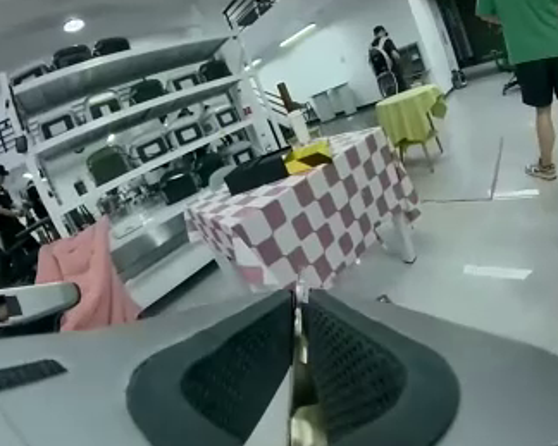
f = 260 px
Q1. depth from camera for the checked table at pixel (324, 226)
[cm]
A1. I'd say 92.4 centimetres.

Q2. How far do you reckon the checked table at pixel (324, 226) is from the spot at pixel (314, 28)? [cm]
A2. I'd say 586.3 centimetres.

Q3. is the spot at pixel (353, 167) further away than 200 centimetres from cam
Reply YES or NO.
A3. NO

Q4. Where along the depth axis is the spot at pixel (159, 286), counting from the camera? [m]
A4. Roughly 2.058 metres.

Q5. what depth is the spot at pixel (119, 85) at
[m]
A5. It's 2.086 metres away.

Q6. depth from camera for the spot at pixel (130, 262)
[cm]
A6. Somewhere near 250.7 centimetres.

